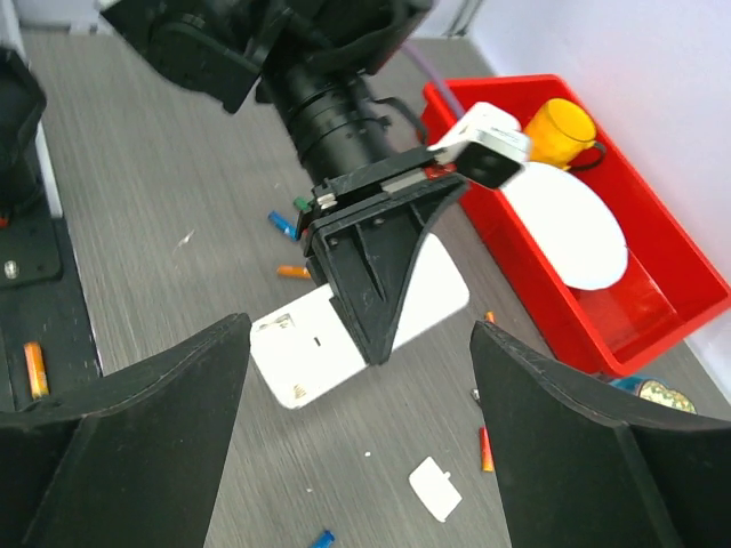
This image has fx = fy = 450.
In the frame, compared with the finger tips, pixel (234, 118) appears higher.
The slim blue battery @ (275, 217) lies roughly 36.5 centimetres from the fingertips.
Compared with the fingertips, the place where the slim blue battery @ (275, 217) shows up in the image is higher.
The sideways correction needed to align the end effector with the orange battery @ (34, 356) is 26.4 centimetres left.
